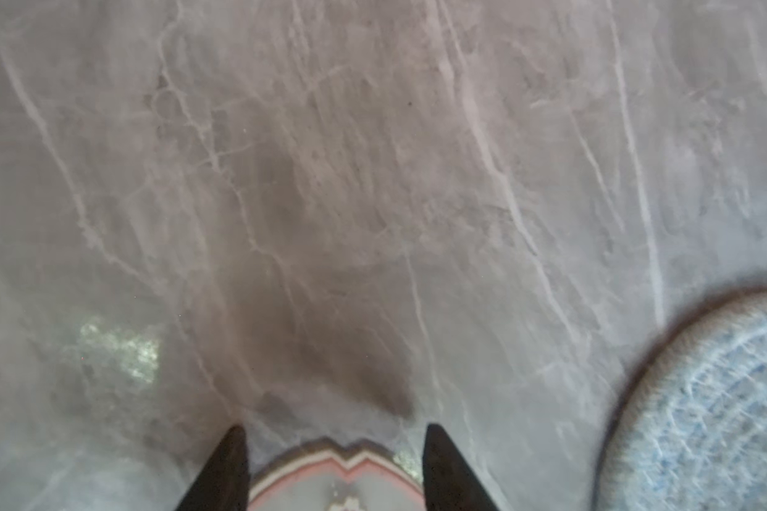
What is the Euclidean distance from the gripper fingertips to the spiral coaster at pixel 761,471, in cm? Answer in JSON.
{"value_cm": 11.9}
